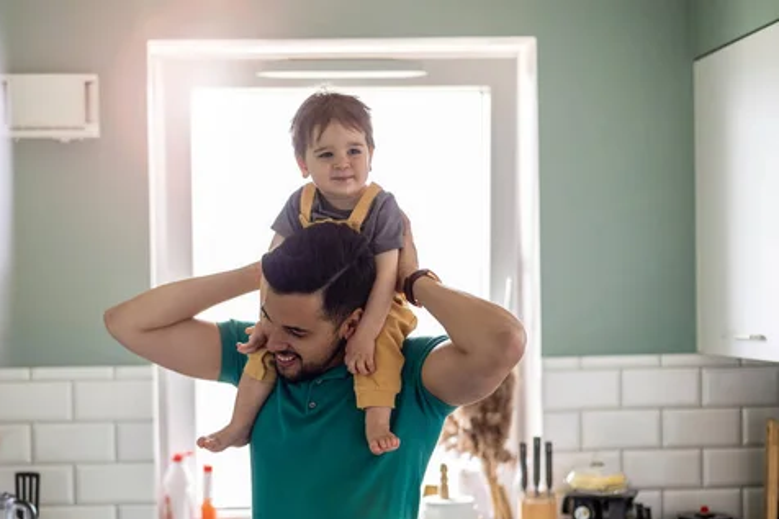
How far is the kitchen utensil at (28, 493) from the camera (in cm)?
260.2
